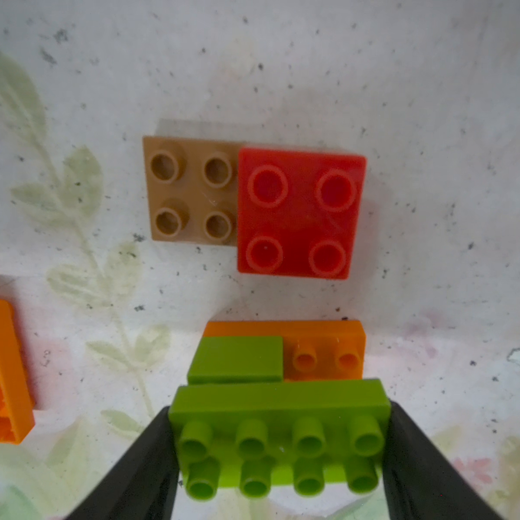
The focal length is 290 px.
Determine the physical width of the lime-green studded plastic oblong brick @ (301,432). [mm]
approximately 30 mm
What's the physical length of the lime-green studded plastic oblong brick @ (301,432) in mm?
approximately 58 mm
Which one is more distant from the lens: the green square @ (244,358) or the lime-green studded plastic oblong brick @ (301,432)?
the green square
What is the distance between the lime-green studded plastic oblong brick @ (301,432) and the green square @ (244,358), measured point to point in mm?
approximately 30 mm
